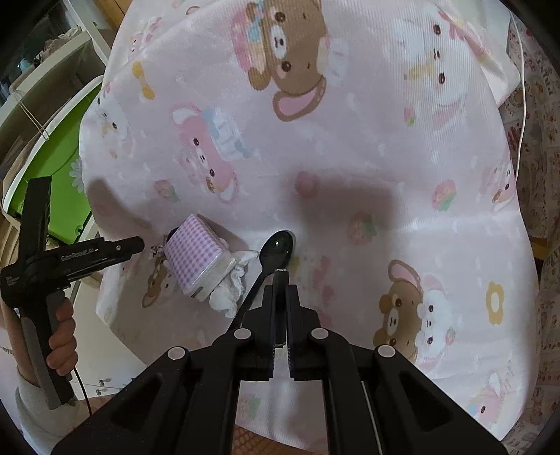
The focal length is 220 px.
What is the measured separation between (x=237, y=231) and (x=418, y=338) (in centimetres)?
19.0

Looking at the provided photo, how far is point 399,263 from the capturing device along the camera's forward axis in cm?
15.3

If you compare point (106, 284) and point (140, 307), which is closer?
point (140, 307)

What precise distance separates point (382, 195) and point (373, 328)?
0.101 m

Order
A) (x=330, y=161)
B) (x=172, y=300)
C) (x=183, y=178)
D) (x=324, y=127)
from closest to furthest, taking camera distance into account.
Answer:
(x=324, y=127) < (x=330, y=161) < (x=183, y=178) < (x=172, y=300)

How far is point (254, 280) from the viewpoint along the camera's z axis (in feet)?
0.628

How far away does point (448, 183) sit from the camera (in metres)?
0.126

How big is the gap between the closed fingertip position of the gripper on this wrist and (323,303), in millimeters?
49

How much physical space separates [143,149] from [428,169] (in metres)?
0.240

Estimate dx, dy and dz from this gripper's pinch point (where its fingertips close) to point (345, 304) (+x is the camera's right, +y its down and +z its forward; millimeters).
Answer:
(50, 16, 25)

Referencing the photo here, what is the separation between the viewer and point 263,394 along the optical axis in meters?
0.136

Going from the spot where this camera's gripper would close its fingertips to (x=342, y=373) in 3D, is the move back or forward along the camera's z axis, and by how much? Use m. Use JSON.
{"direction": "back", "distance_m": 0.078}

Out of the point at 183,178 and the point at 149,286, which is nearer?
the point at 183,178

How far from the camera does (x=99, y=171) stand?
17.4 centimetres

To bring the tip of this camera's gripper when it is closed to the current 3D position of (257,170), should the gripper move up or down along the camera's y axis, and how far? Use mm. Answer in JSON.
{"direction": "up", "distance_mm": 85}

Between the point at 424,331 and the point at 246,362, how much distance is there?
13.3 cm

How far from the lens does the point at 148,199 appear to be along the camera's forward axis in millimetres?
211

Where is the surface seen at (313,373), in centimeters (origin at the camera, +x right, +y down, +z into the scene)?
(1.1, 4.6, 6.1)

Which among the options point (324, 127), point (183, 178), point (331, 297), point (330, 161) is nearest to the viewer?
point (324, 127)

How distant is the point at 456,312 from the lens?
115 mm

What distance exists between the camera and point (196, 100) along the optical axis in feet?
0.382

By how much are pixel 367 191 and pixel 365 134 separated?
49 millimetres

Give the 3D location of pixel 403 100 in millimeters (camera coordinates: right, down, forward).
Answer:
(73, -79, 92)

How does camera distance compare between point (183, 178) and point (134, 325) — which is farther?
point (134, 325)

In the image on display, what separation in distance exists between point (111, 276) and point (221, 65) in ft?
1.169

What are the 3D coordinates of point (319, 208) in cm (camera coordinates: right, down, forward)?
(3.3, -2.3, 17.5)

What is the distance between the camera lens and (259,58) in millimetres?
88
